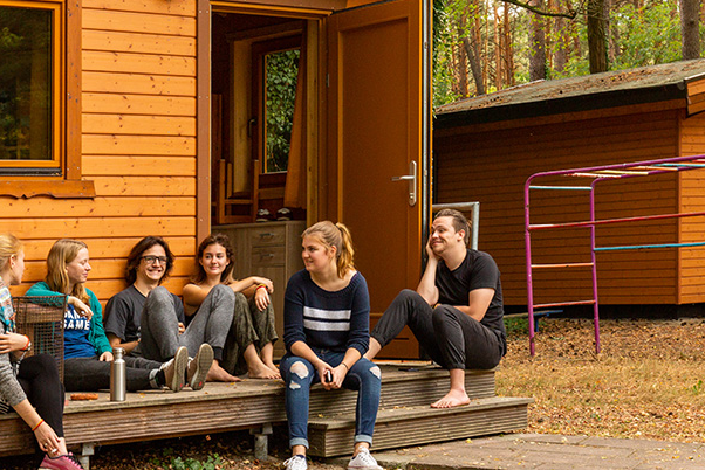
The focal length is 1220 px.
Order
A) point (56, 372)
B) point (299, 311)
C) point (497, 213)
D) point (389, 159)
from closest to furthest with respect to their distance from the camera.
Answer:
point (56, 372) < point (299, 311) < point (389, 159) < point (497, 213)

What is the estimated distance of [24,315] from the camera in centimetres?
577

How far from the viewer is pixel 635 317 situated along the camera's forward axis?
1600cm

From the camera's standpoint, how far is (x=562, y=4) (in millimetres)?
33555

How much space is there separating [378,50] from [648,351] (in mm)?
5809

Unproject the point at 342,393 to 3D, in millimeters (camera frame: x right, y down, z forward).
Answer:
(-55, 879, 6737)

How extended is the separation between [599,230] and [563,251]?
70 centimetres

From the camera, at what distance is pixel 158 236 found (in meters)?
7.36

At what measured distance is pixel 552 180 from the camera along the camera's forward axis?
54.6 feet

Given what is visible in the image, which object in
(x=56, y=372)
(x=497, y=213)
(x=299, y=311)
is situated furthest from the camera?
(x=497, y=213)

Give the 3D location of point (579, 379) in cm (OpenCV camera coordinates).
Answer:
(190, 121, 1023)

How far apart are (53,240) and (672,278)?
10.2 meters

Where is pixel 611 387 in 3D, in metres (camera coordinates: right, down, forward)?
(2.07, 1.22, 9.73)

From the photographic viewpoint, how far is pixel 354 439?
6545 mm

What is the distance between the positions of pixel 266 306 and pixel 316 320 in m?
0.50

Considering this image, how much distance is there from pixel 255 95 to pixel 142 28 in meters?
2.96

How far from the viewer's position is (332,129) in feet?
27.2

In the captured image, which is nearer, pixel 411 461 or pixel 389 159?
pixel 411 461

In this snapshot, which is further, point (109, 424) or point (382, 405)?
point (382, 405)

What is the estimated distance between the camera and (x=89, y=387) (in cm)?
638

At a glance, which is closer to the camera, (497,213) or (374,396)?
(374,396)

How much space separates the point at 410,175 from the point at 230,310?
1563mm

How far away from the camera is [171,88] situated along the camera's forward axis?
24.5 ft
